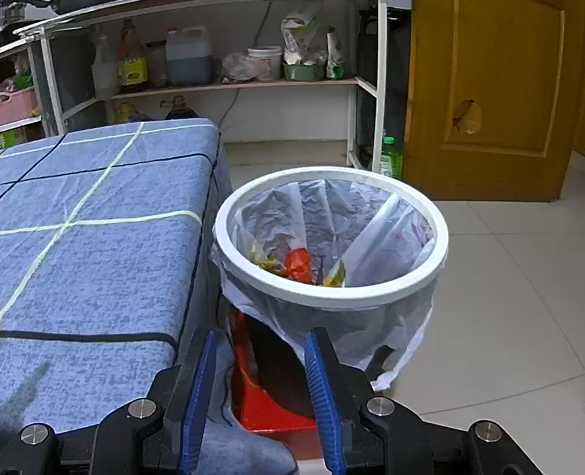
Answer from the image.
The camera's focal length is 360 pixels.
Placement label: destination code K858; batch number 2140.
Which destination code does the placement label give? The destination code is K858.
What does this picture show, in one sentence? A gripper with two blue-lined fingers points toward a round, white-rimmed bin with a plastic liner, next to a surface covered in blue cloth and in front of some shelves and a wooden door.
whether the pink basket at (12, 103) is farther from the viewer than the bin at (330, 292)
True or false? true
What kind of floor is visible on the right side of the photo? Light-coloured tiles
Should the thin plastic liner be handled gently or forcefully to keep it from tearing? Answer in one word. Gently
Length of the straight line joining the pink basket at (12, 103) and the bin at (330, 292)? Reply in plain English. Estimated: 1172 mm.
How far is the red wrapper at (298, 262) from me, looking through this camera? Reply in plain English. Estimated at 481 mm.
